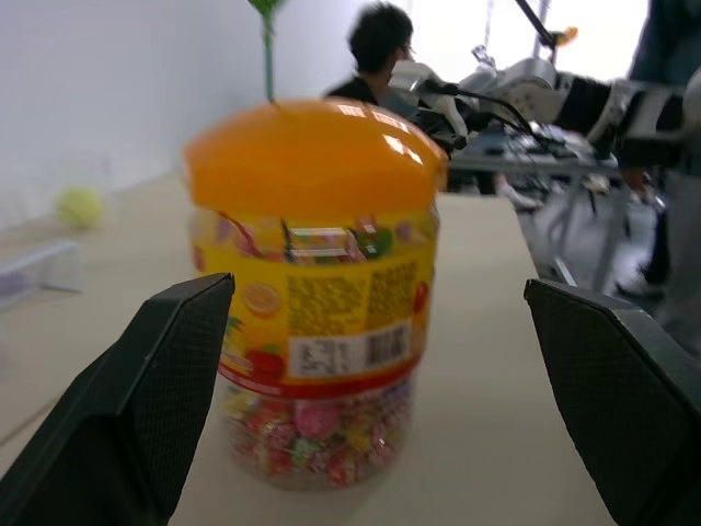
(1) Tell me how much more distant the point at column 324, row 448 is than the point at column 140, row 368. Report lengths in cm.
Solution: 17.3 centimetres
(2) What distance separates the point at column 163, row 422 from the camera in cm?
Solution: 6.4 centimetres
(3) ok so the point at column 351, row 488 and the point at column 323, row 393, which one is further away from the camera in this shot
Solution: the point at column 351, row 488
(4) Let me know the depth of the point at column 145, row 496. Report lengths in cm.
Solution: 6.3 centimetres
